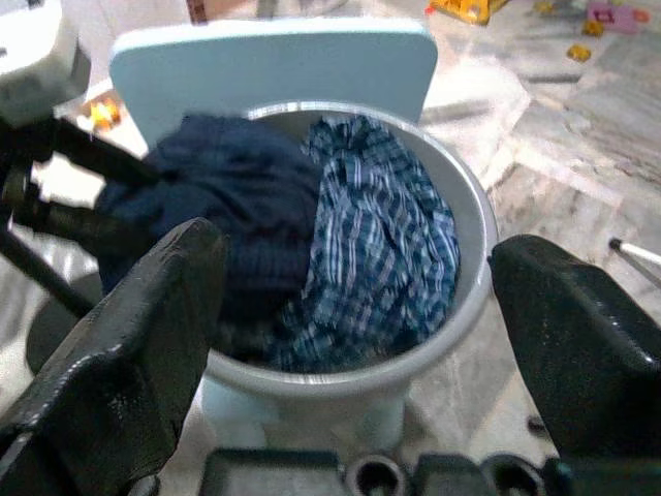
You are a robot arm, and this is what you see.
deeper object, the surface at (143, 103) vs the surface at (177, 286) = The surface at (143, 103)
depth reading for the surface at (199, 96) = 0.519 metres
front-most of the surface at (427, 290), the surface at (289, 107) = The surface at (427, 290)
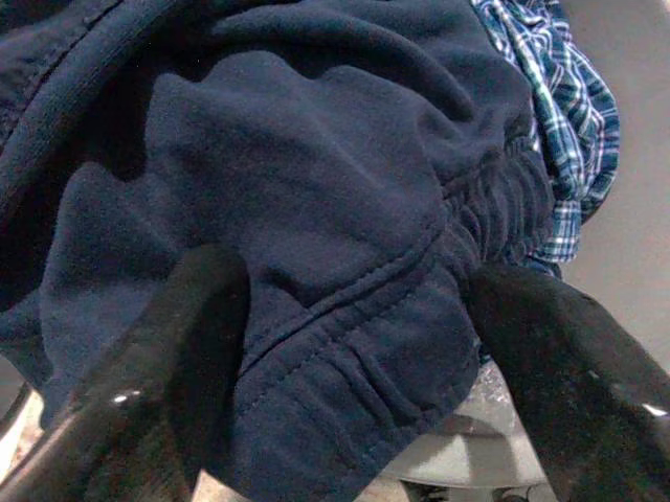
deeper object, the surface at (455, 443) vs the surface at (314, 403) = The surface at (455, 443)
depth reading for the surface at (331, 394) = 0.092 metres
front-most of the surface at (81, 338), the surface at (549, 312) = The surface at (549, 312)
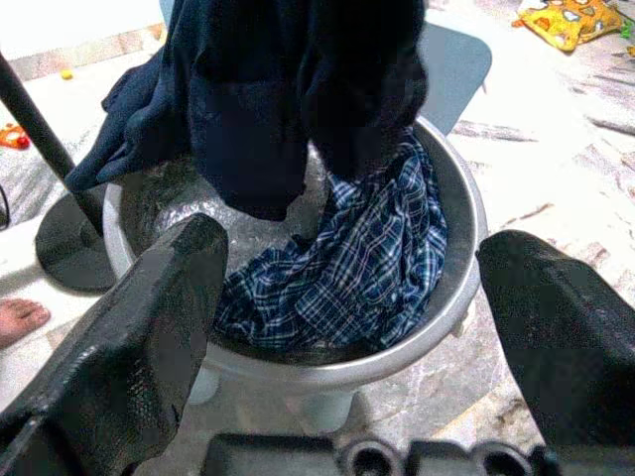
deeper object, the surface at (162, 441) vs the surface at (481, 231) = The surface at (481, 231)
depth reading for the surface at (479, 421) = 0.845 metres
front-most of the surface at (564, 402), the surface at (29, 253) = The surface at (564, 402)
